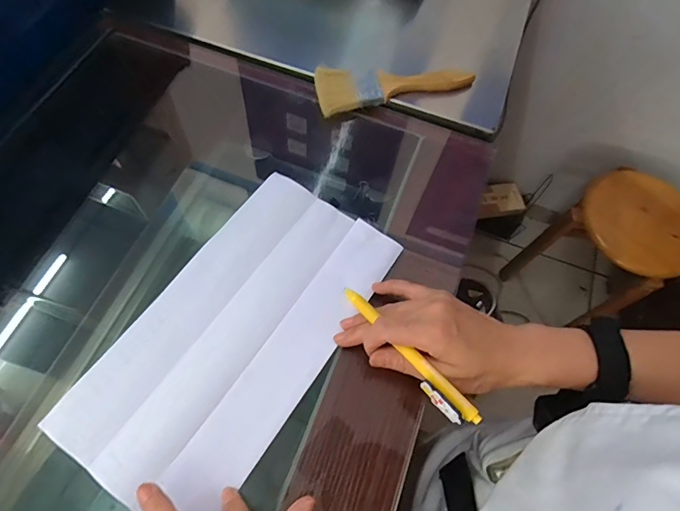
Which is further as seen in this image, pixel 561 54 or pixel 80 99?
pixel 561 54

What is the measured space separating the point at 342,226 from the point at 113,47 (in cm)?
49.1

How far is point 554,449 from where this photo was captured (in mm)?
267

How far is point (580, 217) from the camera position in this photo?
3.474 ft

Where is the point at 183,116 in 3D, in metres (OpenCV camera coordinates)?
(-0.634, -0.560, 1.745)

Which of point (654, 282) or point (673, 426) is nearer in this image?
point (673, 426)

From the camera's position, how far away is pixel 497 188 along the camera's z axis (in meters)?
1.412

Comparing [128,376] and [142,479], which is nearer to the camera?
[142,479]

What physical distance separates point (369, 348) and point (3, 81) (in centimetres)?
50.6

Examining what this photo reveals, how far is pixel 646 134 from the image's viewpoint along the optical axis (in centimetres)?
120.3

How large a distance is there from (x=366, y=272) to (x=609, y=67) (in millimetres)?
1034

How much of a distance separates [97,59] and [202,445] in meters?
0.589

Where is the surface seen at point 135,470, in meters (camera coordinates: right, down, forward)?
(-0.151, 0.158, 0.317)

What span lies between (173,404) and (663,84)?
1262mm

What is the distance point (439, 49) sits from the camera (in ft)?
3.131

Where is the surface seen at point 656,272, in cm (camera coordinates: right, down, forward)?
(73.8, 3.9, 100.5)

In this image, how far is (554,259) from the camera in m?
1.513

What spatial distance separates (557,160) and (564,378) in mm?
1146

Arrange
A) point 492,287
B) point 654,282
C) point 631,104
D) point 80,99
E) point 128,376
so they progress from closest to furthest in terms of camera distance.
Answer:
point 128,376 < point 80,99 < point 654,282 < point 631,104 < point 492,287

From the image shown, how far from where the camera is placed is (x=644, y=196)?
1.105m

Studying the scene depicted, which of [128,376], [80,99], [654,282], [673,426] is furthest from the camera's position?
[654,282]

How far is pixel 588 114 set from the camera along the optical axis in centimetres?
116.1

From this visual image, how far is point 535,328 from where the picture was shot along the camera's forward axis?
34.7cm
